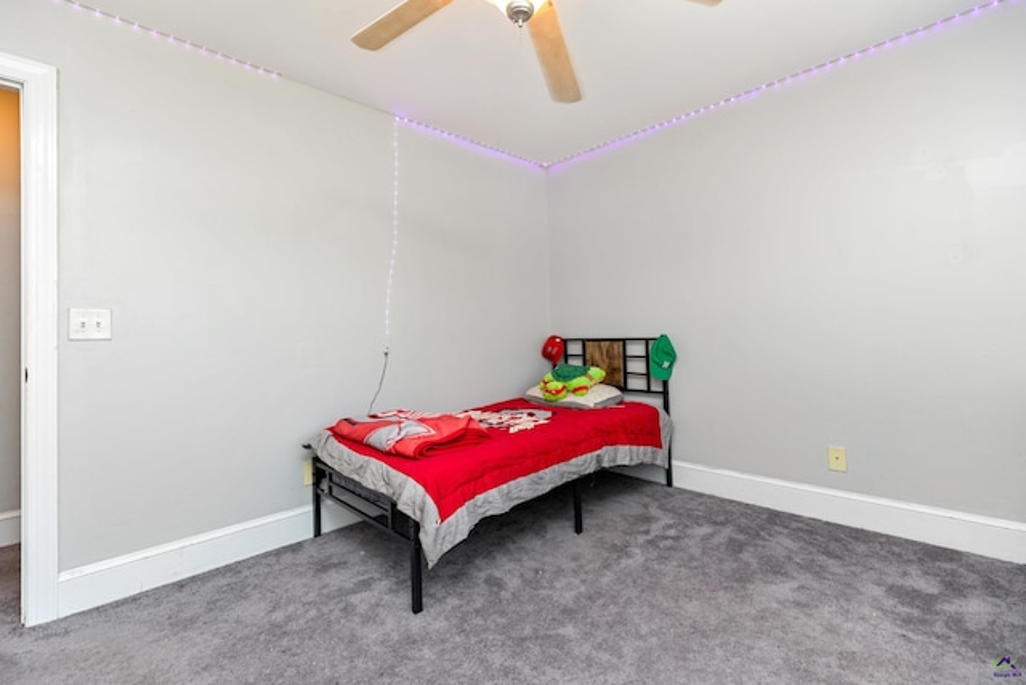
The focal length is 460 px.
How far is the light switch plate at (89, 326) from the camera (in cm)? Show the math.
Opposite edges: (68, 324), (111, 324)
True span ≈ 17.0 cm
Span in pixels = 111 - 68 = 43 px
Distance from the camera = focal length · true span / span in pixels = 460 · 17.0 / 43 = 181.9 cm
